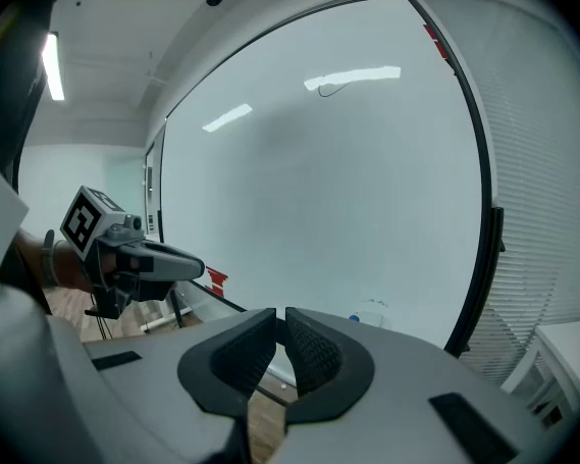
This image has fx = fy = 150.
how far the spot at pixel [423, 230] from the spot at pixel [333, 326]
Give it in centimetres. Straight line: 23.1 cm.
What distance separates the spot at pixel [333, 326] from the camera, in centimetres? Approximately 7.7 cm.
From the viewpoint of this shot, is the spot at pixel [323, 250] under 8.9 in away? No.
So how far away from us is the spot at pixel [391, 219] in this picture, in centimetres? Somewhere near 22.4 cm.
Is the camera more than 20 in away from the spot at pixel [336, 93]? No.
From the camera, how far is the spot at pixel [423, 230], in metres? It's 0.200 m away.
